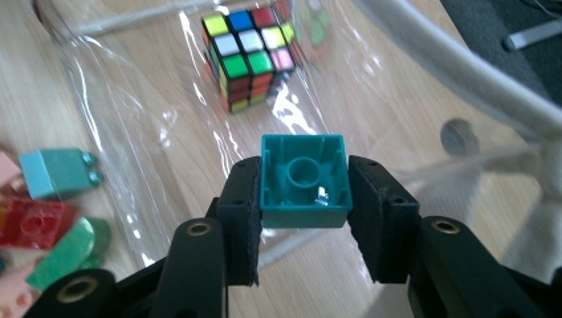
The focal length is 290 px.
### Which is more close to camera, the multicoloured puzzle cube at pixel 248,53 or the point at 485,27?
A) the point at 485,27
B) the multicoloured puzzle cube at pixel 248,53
B

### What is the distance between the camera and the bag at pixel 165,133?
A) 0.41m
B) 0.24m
B

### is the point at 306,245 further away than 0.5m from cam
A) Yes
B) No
B

